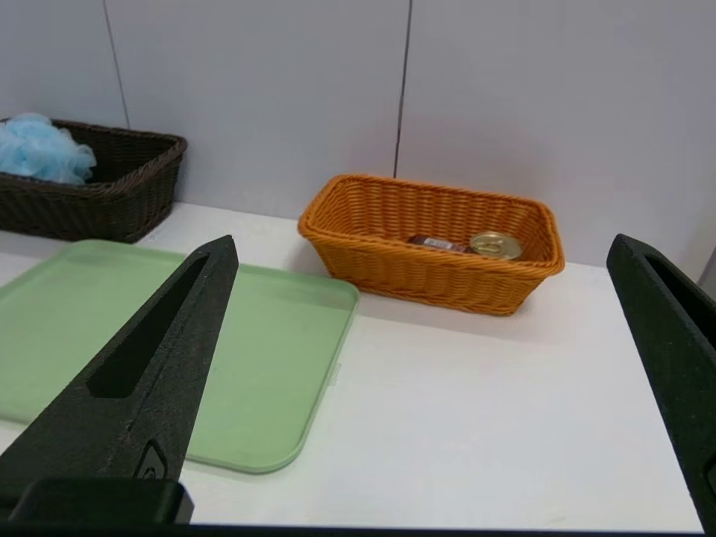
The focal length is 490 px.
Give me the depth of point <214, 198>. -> Around 75.9cm.
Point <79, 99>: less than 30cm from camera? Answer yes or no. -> No.
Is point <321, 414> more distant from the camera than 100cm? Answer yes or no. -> No.
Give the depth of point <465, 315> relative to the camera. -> Around 55.4cm.
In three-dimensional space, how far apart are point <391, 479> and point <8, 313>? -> Around 43.3cm.
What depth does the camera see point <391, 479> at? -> Around 37.0cm.
